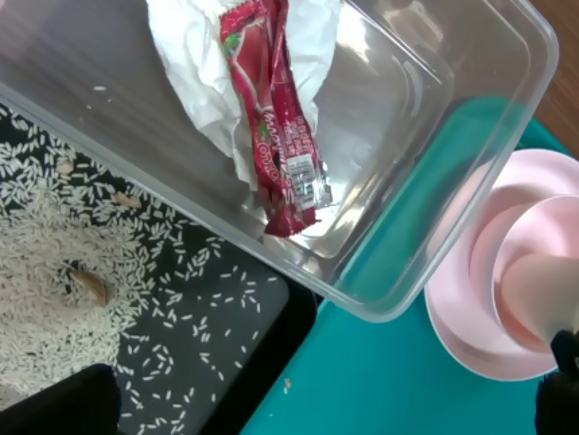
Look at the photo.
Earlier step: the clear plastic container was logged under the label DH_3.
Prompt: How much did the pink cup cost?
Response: Can't tell from the photo

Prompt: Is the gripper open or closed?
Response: The gripper is open, with its two dark fingers far apart.

Prompt: Is the crumpled napkin seen at column 189, row 45 higher or lower than the gripper's aim point in the wrist camera, and by what distance? Measure in millimetres.
Response: up: 60

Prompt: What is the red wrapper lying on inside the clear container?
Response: A crumpled white tissue

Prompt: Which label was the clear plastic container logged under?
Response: The clear plastic container was logged under the label DH_3.

Prompt: From fingertips to the spot seen at column 268, row 119, what's the distance? Measure in millimetres.
Response: 185

